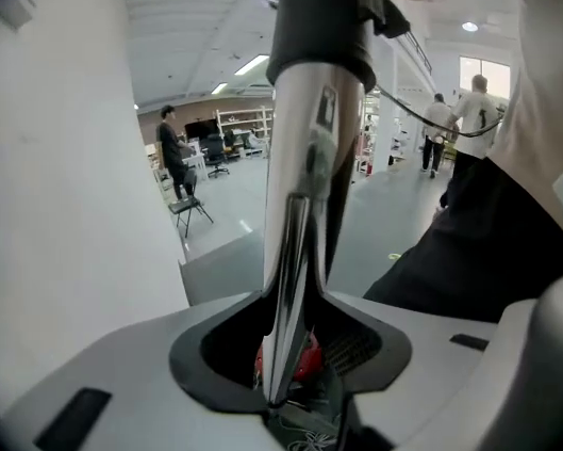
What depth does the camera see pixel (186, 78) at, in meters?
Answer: 2.78 m
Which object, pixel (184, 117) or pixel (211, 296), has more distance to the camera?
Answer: Pixel (184, 117)
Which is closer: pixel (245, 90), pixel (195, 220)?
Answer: Pixel (195, 220)
